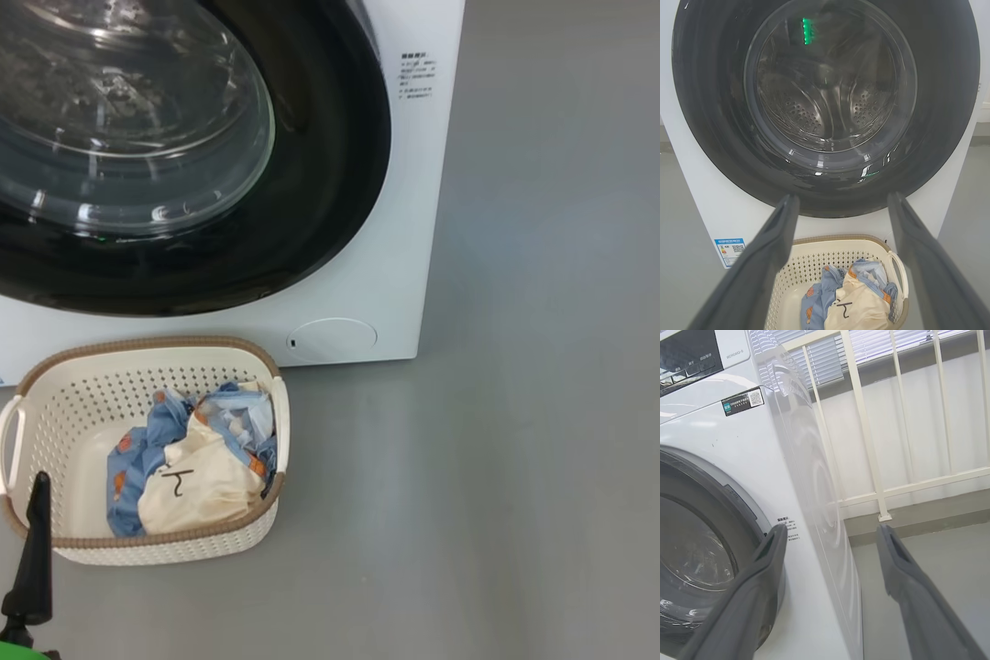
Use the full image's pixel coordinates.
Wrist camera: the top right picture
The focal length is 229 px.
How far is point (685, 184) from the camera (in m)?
0.901
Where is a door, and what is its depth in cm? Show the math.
Location: (945, 115)
Edges: (681, 109), (972, 109)
Apparent span = 972 − 681 = 291 px
Actual span ≈ 45.9 cm
Distance from the camera = focal length × actual span / apparent span = 229 × 45.9 / 291 = 36.1 cm
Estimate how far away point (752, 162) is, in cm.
41.2
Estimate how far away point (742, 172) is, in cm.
41.2
